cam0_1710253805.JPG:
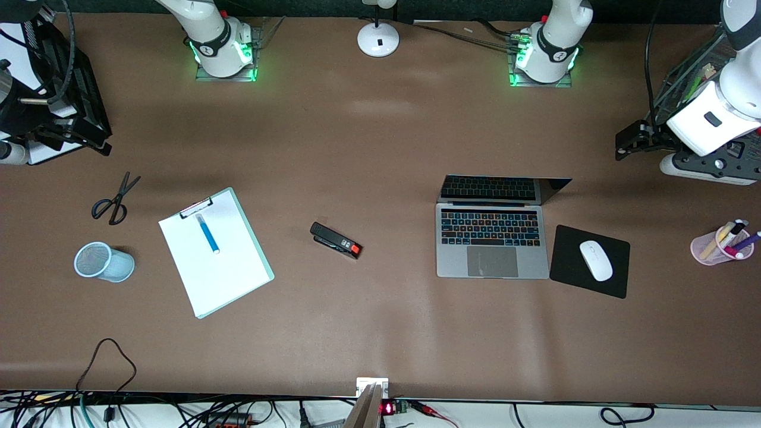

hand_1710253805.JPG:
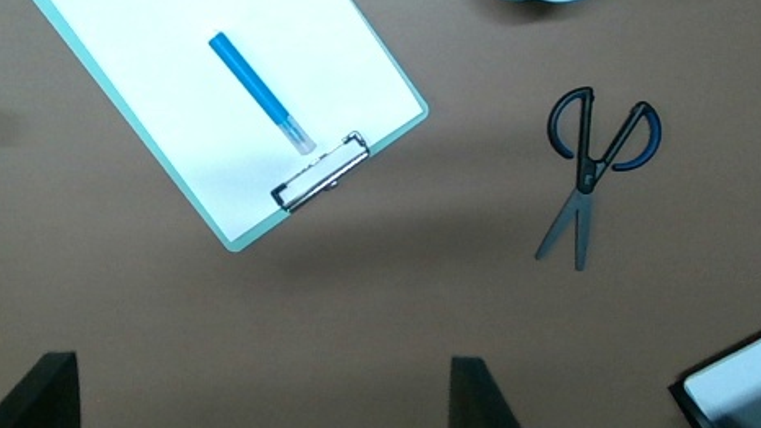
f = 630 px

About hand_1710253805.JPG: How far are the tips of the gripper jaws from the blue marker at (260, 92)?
around 15.5 inches
